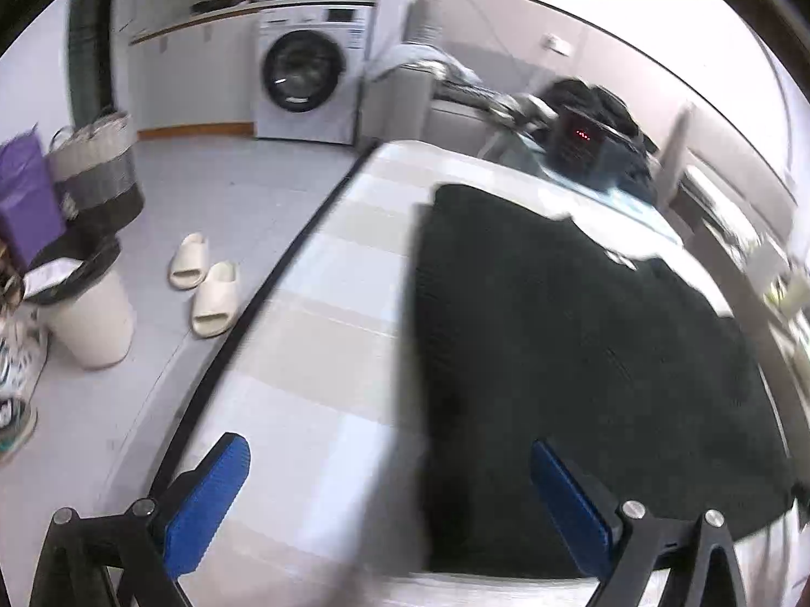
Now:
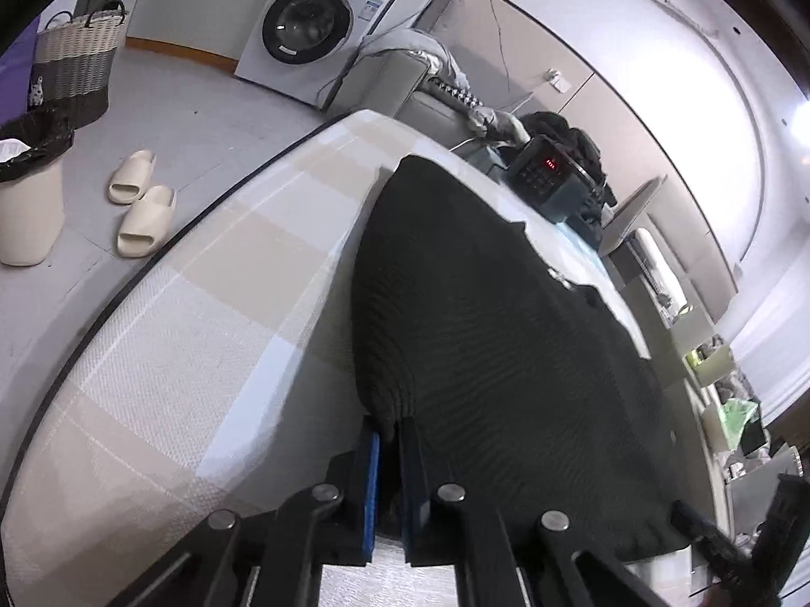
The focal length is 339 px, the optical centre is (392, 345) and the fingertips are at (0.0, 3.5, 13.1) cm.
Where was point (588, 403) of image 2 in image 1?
[665, 387]
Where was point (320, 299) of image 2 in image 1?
[386, 368]
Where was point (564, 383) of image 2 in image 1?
[637, 373]
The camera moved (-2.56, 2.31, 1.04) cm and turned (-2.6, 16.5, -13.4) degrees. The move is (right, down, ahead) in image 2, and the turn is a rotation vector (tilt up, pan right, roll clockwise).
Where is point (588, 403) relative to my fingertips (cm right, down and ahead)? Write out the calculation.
Match in image 1: (665, 387)
Lens distortion: too large to triangulate
Estimated depth ≈ 26.2 cm
Right of the camera ≈ 17.4 cm
Down from the camera ≈ 5.2 cm
Offset = (right, down, depth) − fingertips = (17.4, 5.2, 26.2) − (0.0, 3.5, 13.1) = (17.4, 1.7, 13.1) cm
Is that point where the fingertips would close? no
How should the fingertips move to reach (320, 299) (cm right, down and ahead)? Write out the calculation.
Match in image 1: (386, 368)
Lens distortion: small
Corrected for the turn = (386, 368) rotated by (2.6, -16.5, 13.4) degrees = (282, 339)
Shift in y = 339 − 299 = 40 px
Pixels from centre = 339 − 345 = -6 px
Depth = (focal length × move down − pixels from centre × move ahead) ÷ shift = (339 × 2.31 − (-6) × 1.04) ÷ 40 = (783.09 − (-6.24)) ÷ 40 = 789.33 ÷ 40 = 19.7 cm
Right of the camera = (x − centre x) × depth ÷ focal length = (320 − 392) × 19.7 ÷ 339 = -4.2 cm
Down from the camera = (y − centre y) × depth ÷ focal length = (299 − 345) × 19.7 ÷ 339 = -2.7 cm
Offset = (right, down, depth) − fingertips = (-4.2, -2.7, 19.7) − (0.0, 3.5, 13.1) = (-4.2, -6.2, 6.6) cm
Is that point where the fingertips would close? no
